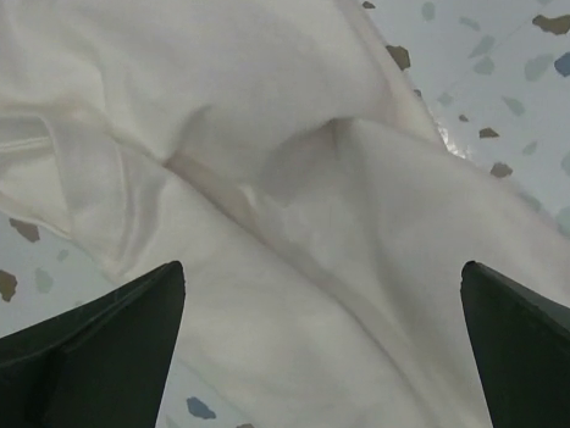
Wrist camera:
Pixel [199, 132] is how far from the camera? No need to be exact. It's roughly 22 cm from the lens.
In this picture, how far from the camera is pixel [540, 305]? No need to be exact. Its depth is about 10 cm.
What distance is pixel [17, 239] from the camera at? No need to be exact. Looks like 30 cm.
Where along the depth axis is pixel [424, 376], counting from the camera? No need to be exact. Depth: 26 cm.
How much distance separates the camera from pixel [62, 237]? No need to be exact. I'd say 29 cm.
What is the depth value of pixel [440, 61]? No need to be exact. Looks like 24 cm.
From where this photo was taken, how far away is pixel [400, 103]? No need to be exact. Roughly 25 cm.
